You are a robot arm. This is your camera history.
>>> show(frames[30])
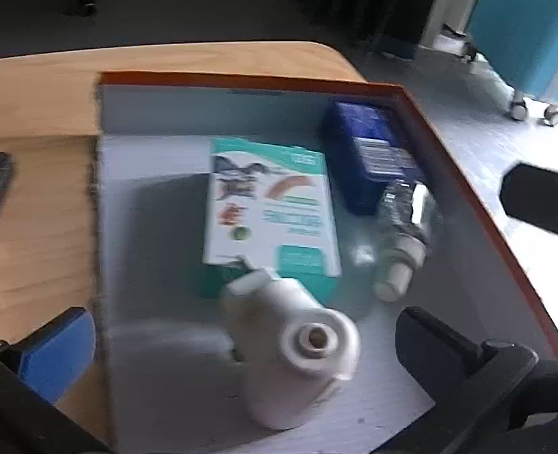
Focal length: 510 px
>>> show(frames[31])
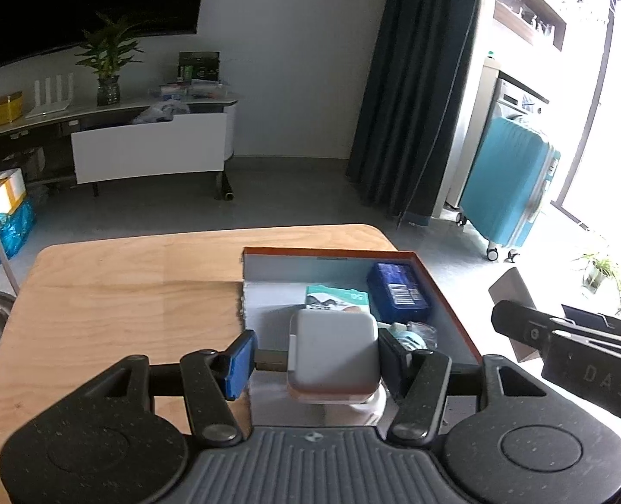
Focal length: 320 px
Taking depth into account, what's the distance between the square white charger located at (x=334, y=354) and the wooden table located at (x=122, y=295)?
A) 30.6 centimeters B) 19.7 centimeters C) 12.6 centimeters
A)
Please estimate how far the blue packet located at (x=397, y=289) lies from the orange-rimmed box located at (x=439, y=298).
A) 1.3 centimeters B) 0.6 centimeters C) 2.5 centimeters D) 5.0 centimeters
D)
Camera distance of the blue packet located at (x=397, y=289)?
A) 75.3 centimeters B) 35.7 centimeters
B)
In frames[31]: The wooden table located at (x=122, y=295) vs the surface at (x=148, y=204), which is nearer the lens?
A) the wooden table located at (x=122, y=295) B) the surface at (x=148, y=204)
A)
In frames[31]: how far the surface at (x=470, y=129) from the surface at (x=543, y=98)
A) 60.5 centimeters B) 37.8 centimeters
A)
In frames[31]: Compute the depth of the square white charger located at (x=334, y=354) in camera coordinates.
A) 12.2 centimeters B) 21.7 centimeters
A)
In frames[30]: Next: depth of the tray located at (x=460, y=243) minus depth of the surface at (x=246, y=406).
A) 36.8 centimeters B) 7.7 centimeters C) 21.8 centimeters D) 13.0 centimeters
B)
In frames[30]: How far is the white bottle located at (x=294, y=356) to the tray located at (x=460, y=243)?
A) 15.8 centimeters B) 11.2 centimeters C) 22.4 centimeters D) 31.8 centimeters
A)
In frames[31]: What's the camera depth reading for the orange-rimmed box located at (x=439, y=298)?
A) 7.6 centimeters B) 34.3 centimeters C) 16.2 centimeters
B)
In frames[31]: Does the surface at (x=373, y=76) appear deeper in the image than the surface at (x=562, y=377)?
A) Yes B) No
A)
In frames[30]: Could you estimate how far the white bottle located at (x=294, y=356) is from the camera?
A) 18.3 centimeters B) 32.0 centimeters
A)
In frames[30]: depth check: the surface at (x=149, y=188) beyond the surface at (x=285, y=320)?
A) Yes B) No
A)
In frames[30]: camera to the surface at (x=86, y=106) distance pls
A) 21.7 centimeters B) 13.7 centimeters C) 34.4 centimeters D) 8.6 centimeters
C)
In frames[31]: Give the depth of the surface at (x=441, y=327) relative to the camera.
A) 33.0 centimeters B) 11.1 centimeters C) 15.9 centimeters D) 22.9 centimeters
A)
